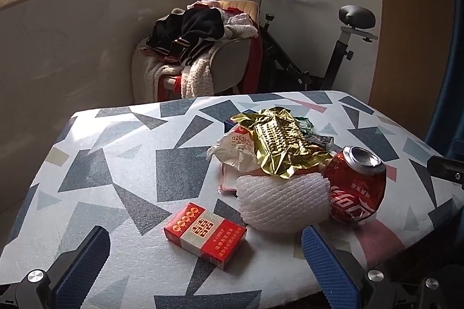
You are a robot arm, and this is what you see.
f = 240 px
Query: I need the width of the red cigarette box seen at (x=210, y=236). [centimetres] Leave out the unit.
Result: 5.7
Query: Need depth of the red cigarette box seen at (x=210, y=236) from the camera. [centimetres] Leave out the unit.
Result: 27.0
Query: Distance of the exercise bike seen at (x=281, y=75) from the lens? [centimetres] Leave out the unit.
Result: 130.0
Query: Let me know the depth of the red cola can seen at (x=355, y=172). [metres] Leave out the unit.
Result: 0.256
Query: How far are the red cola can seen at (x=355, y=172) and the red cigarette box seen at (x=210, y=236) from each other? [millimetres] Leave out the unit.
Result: 200
